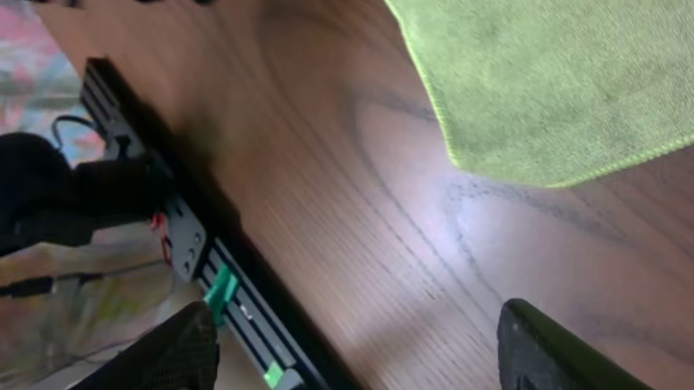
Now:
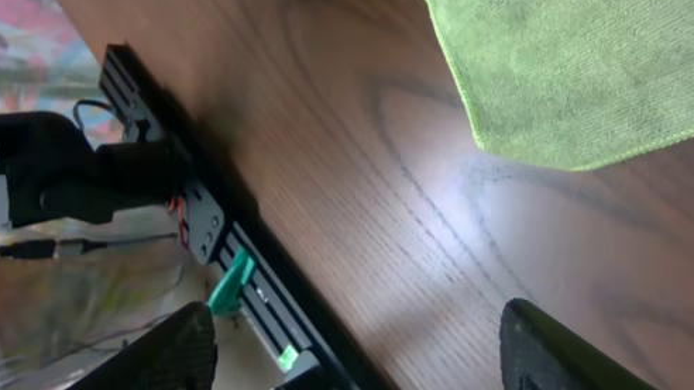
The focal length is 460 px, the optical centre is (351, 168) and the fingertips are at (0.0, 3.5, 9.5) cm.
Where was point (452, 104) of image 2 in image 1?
[428, 119]
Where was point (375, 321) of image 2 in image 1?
[359, 338]
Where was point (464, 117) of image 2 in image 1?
[439, 134]
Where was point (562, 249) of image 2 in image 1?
[540, 266]
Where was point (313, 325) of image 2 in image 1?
[297, 343]
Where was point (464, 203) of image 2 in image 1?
[443, 219]
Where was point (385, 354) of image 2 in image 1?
[370, 371]
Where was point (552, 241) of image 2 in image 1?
[530, 258]
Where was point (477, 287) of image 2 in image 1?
[458, 304]
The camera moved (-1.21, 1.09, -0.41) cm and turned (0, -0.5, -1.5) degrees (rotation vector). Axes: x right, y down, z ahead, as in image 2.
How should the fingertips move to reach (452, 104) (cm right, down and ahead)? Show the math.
Same point in image 1: (428, 119)
Lens distortion: small
With the camera's turn undone = (428, 119) rotated by (0, 0.5, 1.5) degrees = (433, 121)
Parallax in x = 433 - 452 = -19 px
Pixels from centre = 433 - 351 = 82 px
Depth = (focal length * move right - pixels from centre * move ahead) / parallax = (460 * (-1.21) - 82 * (-0.41)) / (-19) = (-556.6 - (-33.62)) / (-19) = -522.98 / (-19) = 27.5 cm
Right of the camera = (x - centre x) * depth / focal length = (452 - 351) * 27.5 / 460 = 6.0 cm
Down from the camera = (y - centre y) * depth / focal length = (104 - 168) * 27.5 / 460 = -3.8 cm
Offset = (right, down, depth) - fingertips = (6.0, -3.8, 27.5) - (0.0, 3.5, 9.5) = (6.0, -7.3, 18.0) cm
Between the fingers? no
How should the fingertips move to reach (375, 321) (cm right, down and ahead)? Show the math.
Same point in image 1: (359, 338)
Lens distortion: small
With the camera's turn undone = (359, 338) rotated by (0, 0.5, 1.5) degrees = (359, 338)
Parallax in y = 338 - 321 = 17 px
Pixels from centre = 338 - 168 = 170 px
Depth = (focal length * move down - pixels from centre * move ahead) / parallax = (460 * 1.09 - 170 * (-0.41)) / 17 = (501.4 - (-69.7)) / 17 = 571.1 / 17 = 33.6 cm
Right of the camera = (x - centre x) * depth / focal length = (375 - 351) * 33.6 / 460 = 1.8 cm
Down from the camera = (y - centre y) * depth / focal length = (321 - 168) * 33.6 / 460 = 11.2 cm
Offset = (right, down, depth) - fingertips = (1.8, 11.2, 33.6) - (0.0, 3.5, 9.5) = (1.8, 7.7, 24.1) cm
Between the fingers? no
